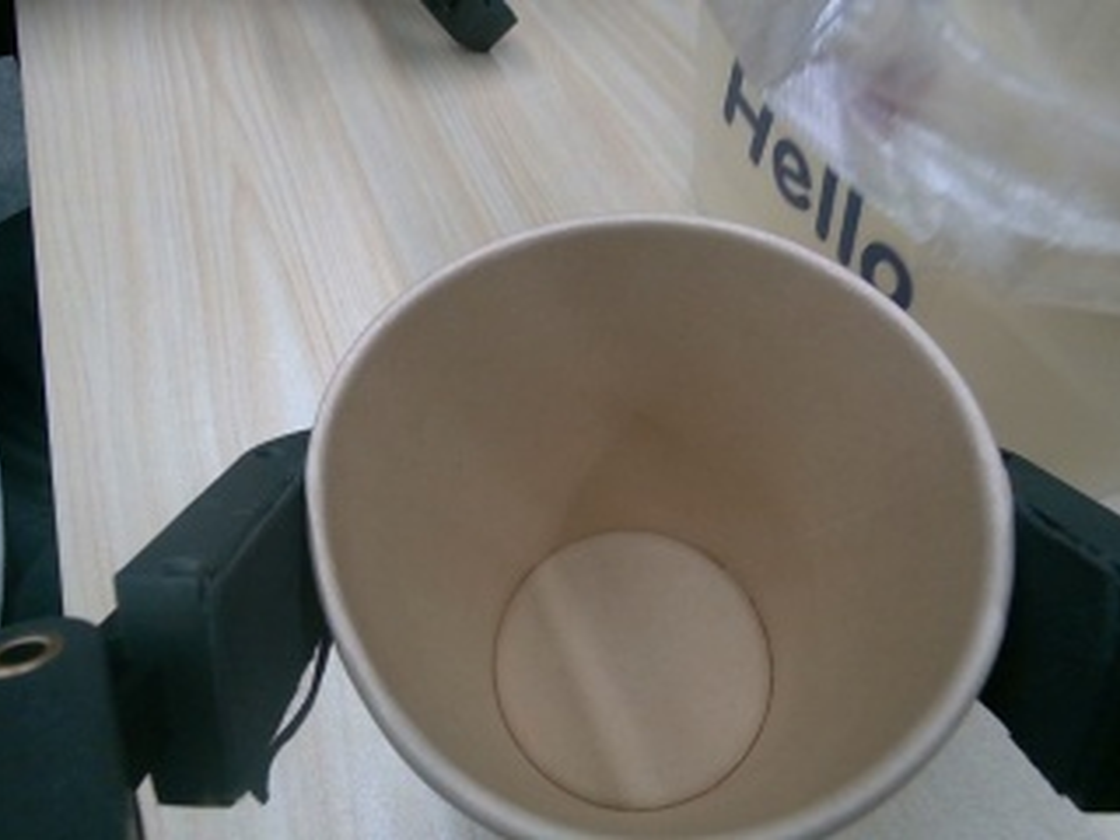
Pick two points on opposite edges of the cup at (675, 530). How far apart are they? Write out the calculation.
True size ≈ 6.6 cm
Edges: (313, 530), (1009, 530)
Size in pixels = 1009 - 313 = 696 px
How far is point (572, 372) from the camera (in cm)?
10.1
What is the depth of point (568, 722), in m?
0.130
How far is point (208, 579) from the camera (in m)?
0.062
